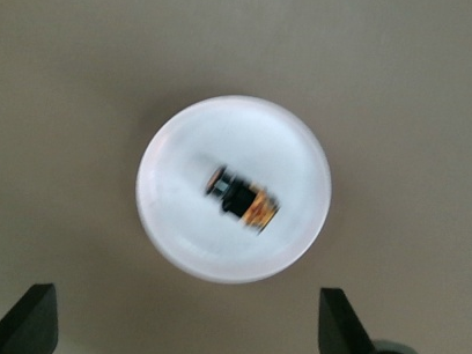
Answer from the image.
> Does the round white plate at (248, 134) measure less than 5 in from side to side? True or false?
False
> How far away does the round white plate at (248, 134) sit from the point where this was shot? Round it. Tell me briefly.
The distance between the lens and the round white plate at (248, 134) is 43 cm.
